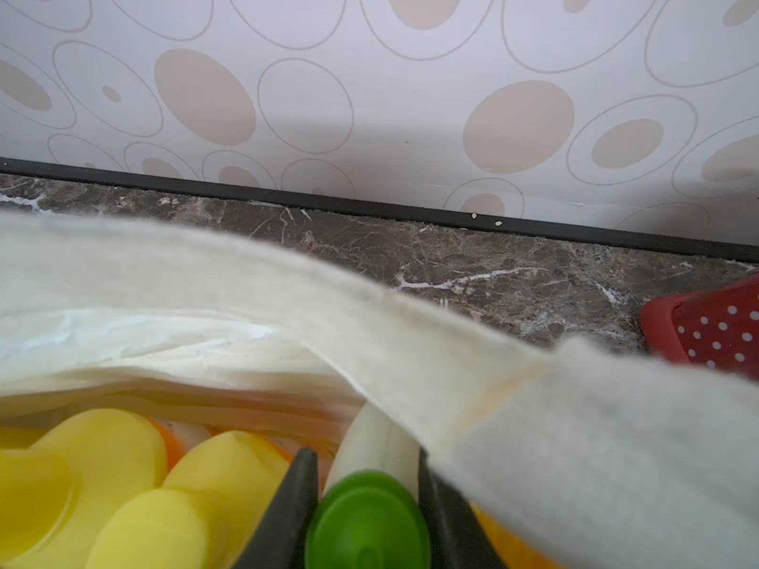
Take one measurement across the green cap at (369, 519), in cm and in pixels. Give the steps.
Physical size ≈ 2.4 cm
Edge pixels: (312, 519), (423, 519)
Size in pixels = 423 - 312 = 111 px
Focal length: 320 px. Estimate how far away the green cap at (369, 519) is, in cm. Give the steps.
Depth = focal length * physical size / size in pixels = 320 * 2.4 / 111 = 6.9 cm
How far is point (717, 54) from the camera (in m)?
0.247
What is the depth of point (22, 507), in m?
0.083
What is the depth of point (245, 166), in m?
0.420
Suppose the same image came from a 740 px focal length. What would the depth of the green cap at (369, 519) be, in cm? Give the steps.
Depth = focal length * physical size / size in pixels = 740 * 2.4 / 111 = 16.0 cm
